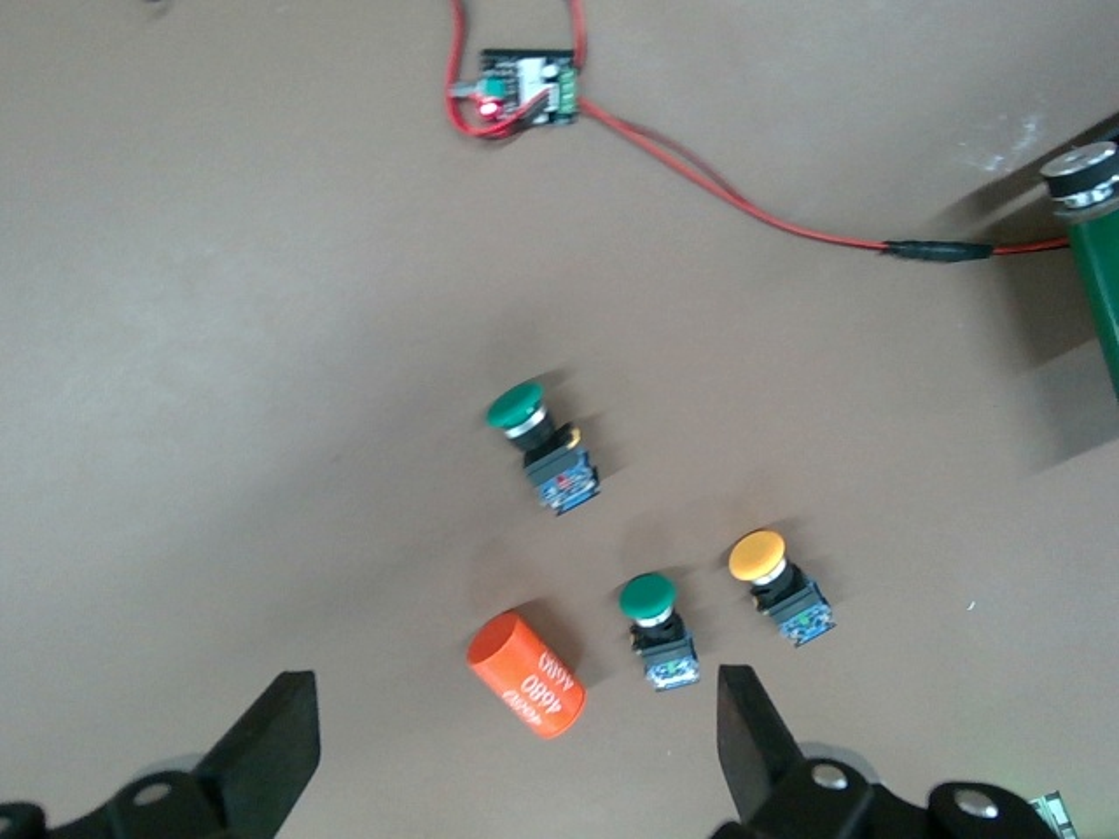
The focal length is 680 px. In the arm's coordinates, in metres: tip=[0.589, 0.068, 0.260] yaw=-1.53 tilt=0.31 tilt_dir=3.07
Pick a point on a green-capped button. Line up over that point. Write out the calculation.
Green-capped button: pixel (518, 402)
Spot straight below the gripper: (561, 359)
Offset right in the picture ≈ -0.025 m
Offset up in the picture ≈ -0.019 m
Picture right, in the arm's axes = (cos(yaw), sin(yaw)) = (cos(-1.53), sin(-1.53)) = (0.041, -0.999)
Picture up, in the arm's axes = (-sin(yaw), cos(yaw)) = (0.999, 0.041)
Move = offset right × picture right + offset up × picture up = -0.025 × (0.041, -0.999) + (-0.019) × (0.999, 0.041) = (-0.020, 0.024) m
New position = tip + move = (0.589, 0.068) + (-0.020, 0.024) = (0.569, 0.092) m
Distance to move = √((-0.020)² + 0.024²) = 0.031 m
Already lined up (within 0.02 m)? 0.031 ≥ 0.02, so no
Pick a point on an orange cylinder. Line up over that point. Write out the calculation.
Orange cylinder: pixel (511, 659)
Spot straight below the gripper: (561, 359)
Offset right in the picture ≈ -0.036 m
Offset up in the picture ≈ -0.194 m
Picture right, in the arm's axes = (cos(yaw), sin(yaw)) = (cos(-1.53), sin(-1.53)) = (0.041, -0.999)
Picture up, in the arm's axes = (-sin(yaw), cos(yaw)) = (0.999, 0.041)
Move = offset right × picture right + offset up × picture up = -0.036 × (0.041, -0.999) + (-0.194) × (0.999, 0.041) = (-0.195, 0.028) m
New position = tip + move = (0.589, 0.068) + (-0.195, 0.028) = (0.394, 0.096) m
Distance to move = √((-0.195)² + 0.028²) = 0.197 m
Already lined up (within 0.02 m)? 0.197 ≥ 0.02, so no
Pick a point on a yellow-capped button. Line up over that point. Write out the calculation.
Yellow-capped button: pixel (759, 551)
Spot straight below the gripper: (561, 359)
Offset right in the picture ≈ 0.126 m
Offset up in the picture ≈ -0.125 m
Picture right, in the arm's axes = (cos(yaw), sin(yaw)) = (cos(-1.53), sin(-1.53)) = (0.041, -0.999)
Picture up, in the arm's axes = (-sin(yaw), cos(yaw)) = (0.999, 0.041)
Move = offset right × picture right + offset up × picture up = 0.126 × (0.041, -0.999) + (-0.125) × (0.999, 0.041) = (-0.120, -0.131) m
New position = tip + move = (0.589, 0.068) + (-0.120, -0.131) = (0.469, -0.063) m
Distance to move = √((-0.120)² + (-0.131)²) = 0.178 m
Already lined up (within 0.02 m)? 0.178 ≥ 0.02, so no
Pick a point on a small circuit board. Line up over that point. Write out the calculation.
Small circuit board: pixel (514, 74)
Spot straight below the gripper: (561, 359)
Offset right in the picture ≈ -0.020 m
Offset up in the picture ≈ 0.156 m
Picture right, in the arm's axes = (cos(yaw), sin(yaw)) = (cos(-1.53), sin(-1.53)) = (0.041, -0.999)
Picture up, in the arm's axes = (-sin(yaw), cos(yaw)) = (0.999, 0.041)
Move = offset right × picture right + offset up × picture up = -0.020 × (0.041, -0.999) + 0.156 × (0.999, 0.041) = (0.155, 0.026) m
New position = tip + move = (0.589, 0.068) + (0.155, 0.026) = (0.744, 0.094) m
Distance to move = √(0.155² + 0.026²) = 0.157 m
Already lined up (within 0.02 m)? 0.157 ≥ 0.02, so no
